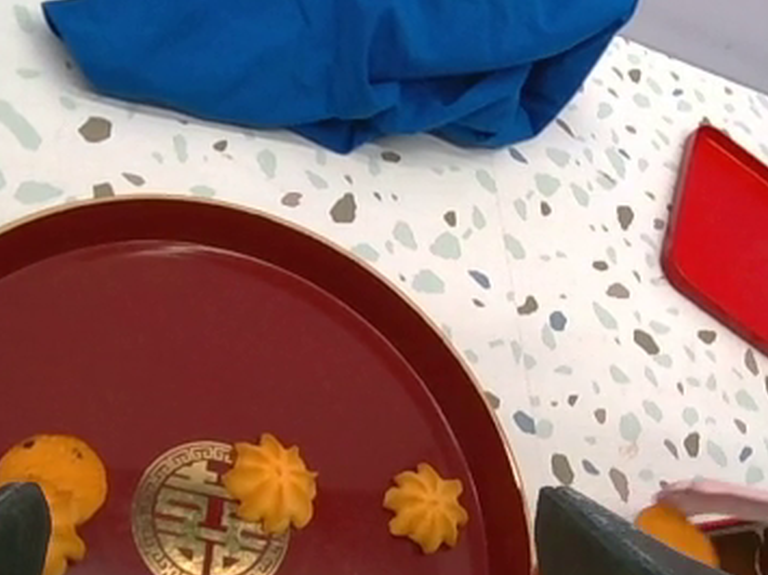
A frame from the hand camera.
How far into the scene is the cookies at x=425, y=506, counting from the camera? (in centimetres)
approximately 40.0 centimetres
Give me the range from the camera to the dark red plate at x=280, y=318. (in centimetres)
approximately 42.4 centimetres
